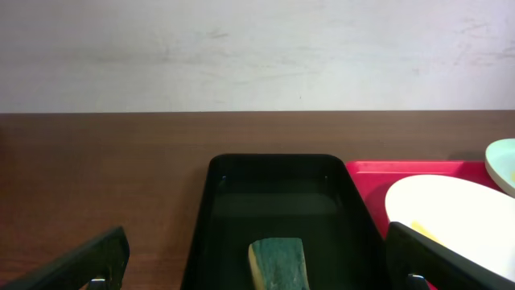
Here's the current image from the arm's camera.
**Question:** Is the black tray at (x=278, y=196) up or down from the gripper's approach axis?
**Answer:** down

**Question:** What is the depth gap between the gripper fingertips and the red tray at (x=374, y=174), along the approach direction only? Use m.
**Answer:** ~0.28 meters

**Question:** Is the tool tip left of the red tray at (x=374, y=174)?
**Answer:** yes

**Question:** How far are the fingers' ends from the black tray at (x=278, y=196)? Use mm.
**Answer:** ~273 millimeters

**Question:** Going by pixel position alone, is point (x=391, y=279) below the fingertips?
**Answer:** yes

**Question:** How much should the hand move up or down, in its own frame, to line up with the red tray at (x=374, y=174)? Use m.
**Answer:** 0.15 meters down

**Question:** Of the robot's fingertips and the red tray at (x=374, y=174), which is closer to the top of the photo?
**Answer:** the red tray at (x=374, y=174)

